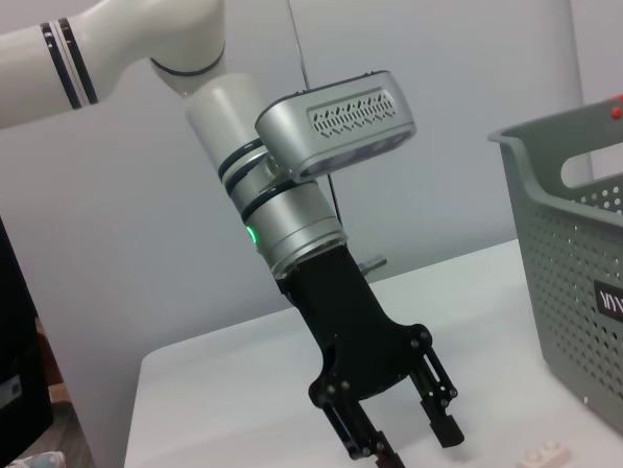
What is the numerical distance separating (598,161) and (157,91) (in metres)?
0.56

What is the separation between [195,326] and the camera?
0.83 meters

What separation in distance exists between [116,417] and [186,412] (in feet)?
0.87

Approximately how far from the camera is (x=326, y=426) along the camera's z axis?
516 mm

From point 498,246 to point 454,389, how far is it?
0.46 meters

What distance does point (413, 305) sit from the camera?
0.71 metres

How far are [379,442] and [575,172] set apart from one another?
23.51 inches

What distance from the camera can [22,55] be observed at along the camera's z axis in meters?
0.41

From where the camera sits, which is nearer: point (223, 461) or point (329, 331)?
point (329, 331)

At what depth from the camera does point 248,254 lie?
82.2 cm

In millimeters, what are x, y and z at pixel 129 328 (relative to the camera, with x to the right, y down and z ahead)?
(-231, 120, 811)

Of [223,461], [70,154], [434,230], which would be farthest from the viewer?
[434,230]

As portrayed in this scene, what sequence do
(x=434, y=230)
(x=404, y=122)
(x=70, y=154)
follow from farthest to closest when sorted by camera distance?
1. (x=434, y=230)
2. (x=70, y=154)
3. (x=404, y=122)

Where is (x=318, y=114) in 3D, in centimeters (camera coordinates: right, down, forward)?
(0.4, -7.2, 38.0)

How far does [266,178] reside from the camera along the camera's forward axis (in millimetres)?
424

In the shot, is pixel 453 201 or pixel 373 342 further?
pixel 453 201

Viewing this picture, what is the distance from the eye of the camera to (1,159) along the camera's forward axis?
74.3 centimetres

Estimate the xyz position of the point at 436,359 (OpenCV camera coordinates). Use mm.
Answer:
(83, 84, 419)

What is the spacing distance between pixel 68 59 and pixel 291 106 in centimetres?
15.8

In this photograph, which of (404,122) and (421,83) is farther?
(421,83)

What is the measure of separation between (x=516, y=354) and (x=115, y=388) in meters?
0.52

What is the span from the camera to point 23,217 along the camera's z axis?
760mm

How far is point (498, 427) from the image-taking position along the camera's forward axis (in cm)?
45.5
